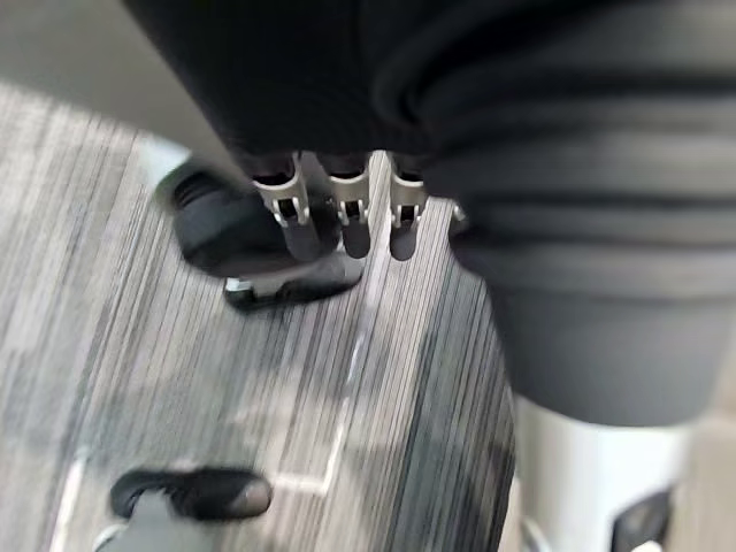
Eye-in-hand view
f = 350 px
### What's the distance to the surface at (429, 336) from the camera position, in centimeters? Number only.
49.9

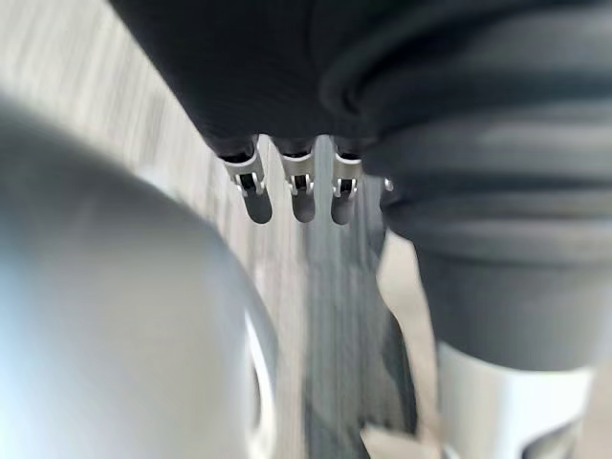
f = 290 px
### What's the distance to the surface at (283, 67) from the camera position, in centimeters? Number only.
6.3

